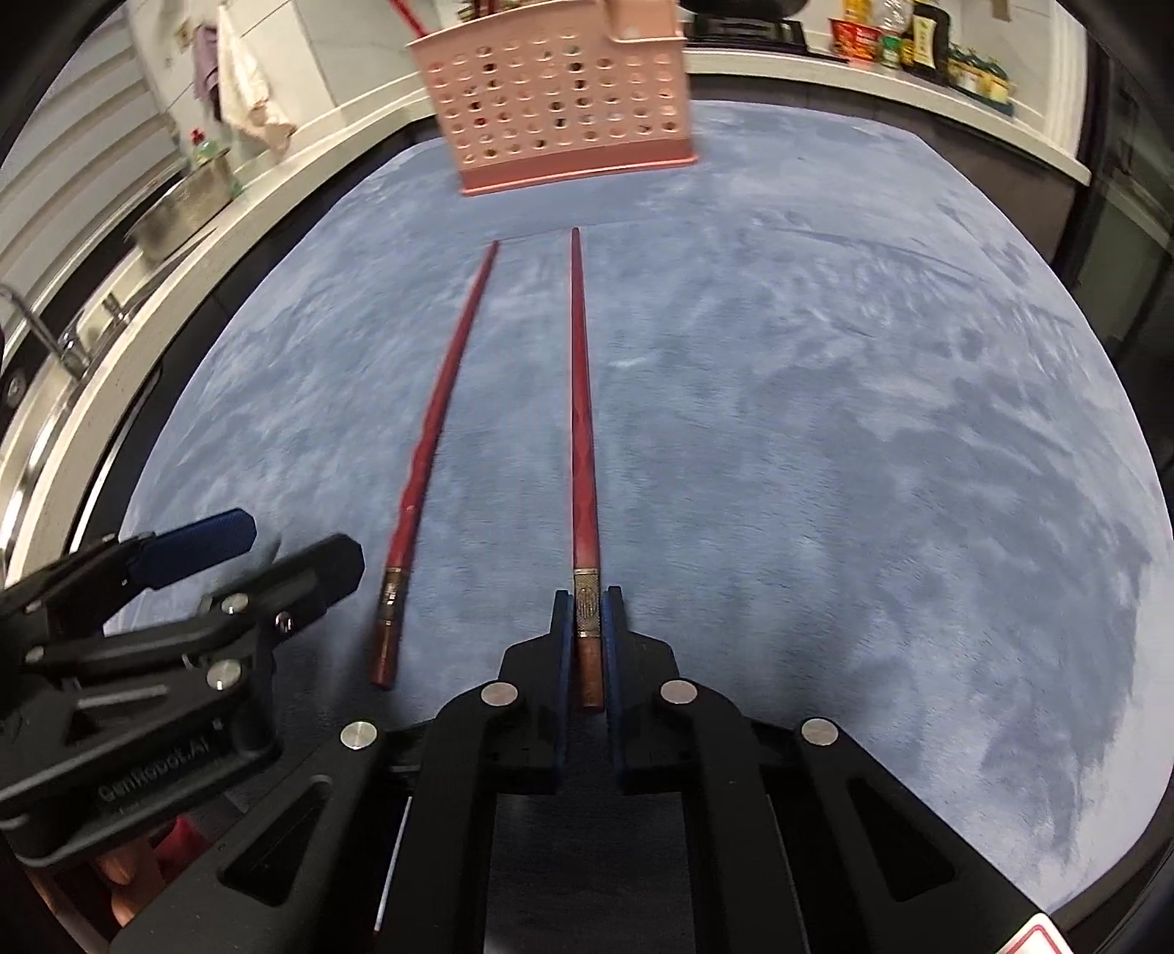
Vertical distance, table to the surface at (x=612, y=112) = 1.9 inches
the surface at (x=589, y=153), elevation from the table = 0.7 inches
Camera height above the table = 4.9 inches
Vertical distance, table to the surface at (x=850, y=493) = 0.0 inches
